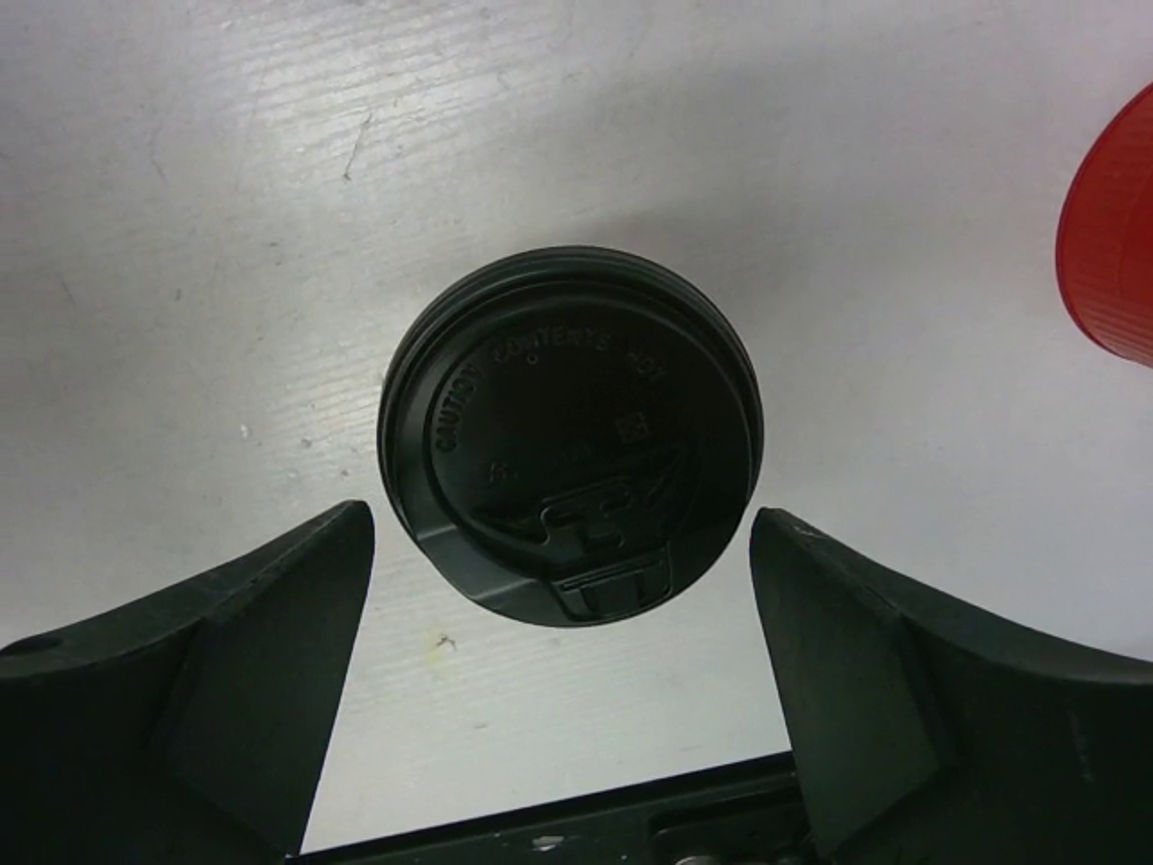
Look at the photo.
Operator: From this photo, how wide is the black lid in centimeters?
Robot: I'd estimate 8.5 cm.
